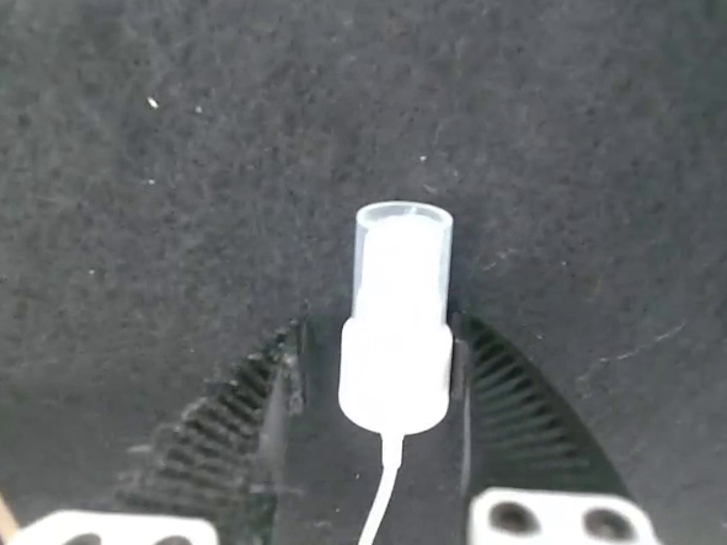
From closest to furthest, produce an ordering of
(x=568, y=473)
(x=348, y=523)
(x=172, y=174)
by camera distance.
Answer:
(x=568, y=473) < (x=172, y=174) < (x=348, y=523)

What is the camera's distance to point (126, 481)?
86mm

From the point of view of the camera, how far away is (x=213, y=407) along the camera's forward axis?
0.101 m

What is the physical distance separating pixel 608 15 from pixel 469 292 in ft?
0.193

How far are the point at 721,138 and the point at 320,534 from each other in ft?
0.443

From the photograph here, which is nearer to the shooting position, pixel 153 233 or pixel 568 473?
pixel 568 473

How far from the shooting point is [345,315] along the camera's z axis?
0.124 meters

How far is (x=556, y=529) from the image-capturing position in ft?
0.247

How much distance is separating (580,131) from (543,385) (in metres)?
0.049

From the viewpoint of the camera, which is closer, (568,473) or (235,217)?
(568,473)

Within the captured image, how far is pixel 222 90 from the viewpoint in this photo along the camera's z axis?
102 millimetres

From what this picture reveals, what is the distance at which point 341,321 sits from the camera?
0.410 ft

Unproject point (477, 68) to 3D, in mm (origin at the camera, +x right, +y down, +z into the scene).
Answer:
(21, -37, 102)

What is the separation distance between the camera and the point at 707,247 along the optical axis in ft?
0.399

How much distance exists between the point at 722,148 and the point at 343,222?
7.7 cm

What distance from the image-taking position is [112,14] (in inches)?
3.75

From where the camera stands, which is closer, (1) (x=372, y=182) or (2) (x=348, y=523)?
(1) (x=372, y=182)

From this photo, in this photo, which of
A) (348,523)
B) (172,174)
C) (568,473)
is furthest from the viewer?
(348,523)

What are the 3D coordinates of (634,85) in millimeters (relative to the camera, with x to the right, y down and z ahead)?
(51, -35, 105)

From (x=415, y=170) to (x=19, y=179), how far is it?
0.076 m

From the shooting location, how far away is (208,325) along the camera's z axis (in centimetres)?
12.3

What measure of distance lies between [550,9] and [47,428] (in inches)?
5.50

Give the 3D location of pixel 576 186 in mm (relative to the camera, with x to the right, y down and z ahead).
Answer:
(43, -17, 113)
